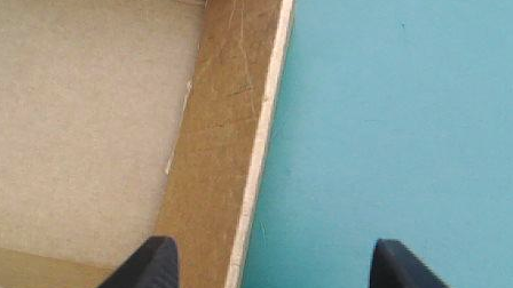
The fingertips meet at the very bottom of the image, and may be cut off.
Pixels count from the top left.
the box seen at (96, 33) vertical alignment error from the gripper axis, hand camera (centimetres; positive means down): -0.2
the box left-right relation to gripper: left
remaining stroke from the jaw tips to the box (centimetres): 26.3
